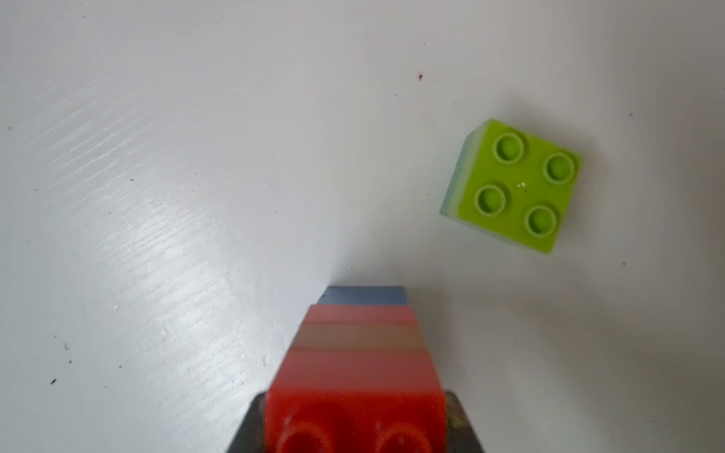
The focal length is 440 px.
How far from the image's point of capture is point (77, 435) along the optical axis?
0.182 meters

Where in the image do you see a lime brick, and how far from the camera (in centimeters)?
(513, 185), 13.9 centimeters

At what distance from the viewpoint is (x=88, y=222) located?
17.8 centimetres

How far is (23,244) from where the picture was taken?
17.8cm

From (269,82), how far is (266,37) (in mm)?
18

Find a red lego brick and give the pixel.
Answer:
(355,373)

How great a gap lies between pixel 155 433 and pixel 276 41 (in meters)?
0.155

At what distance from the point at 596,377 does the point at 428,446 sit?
137 millimetres

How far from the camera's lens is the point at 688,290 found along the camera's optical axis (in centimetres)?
17.5

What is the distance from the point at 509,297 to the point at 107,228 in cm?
16.4

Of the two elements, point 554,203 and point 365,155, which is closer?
point 554,203

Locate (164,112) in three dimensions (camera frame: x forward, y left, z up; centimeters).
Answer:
(17.5, 8.1, 4.4)

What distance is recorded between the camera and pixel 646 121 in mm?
173

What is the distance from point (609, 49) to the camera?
6.75 inches

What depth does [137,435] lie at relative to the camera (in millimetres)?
181

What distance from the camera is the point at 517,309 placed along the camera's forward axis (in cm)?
17.7

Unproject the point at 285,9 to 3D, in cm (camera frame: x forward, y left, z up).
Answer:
(17.2, 3.2, 8.4)

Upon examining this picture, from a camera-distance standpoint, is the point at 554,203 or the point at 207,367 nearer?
the point at 554,203
